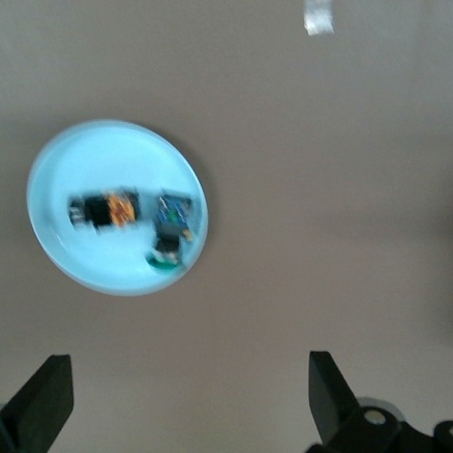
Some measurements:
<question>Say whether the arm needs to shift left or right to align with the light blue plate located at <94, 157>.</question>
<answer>left</answer>
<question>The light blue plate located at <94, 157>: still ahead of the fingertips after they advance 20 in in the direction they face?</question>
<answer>No</answer>
